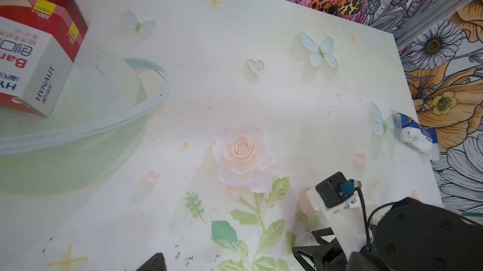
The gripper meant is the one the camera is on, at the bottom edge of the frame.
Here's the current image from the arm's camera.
Distance from the fingertips to the red-and-white box at [43, 26]: 32 cm.
